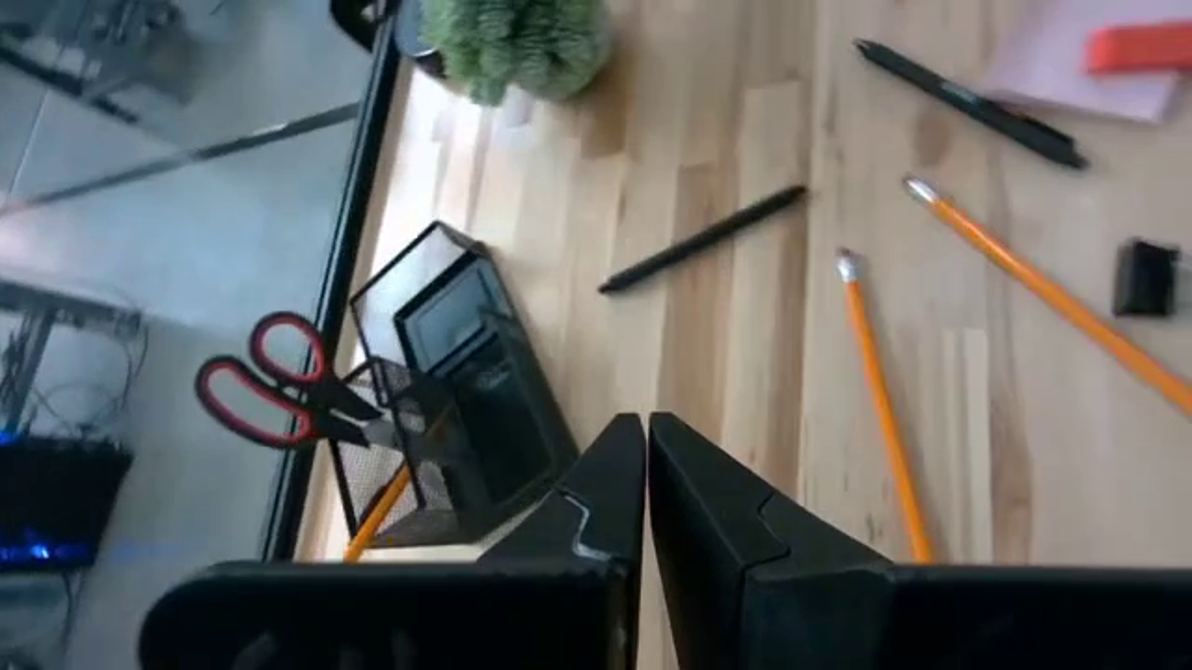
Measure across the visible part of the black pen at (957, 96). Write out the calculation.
Real size ~ 14.1 cm
Edge pixels: (855, 46), (1087, 161)
Size in the image = sqrt((1087 - 855)**2 + (161 - 46)**2) = 259 px
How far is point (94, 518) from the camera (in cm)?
224.7
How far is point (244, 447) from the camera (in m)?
1.969
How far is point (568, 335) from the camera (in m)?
0.420
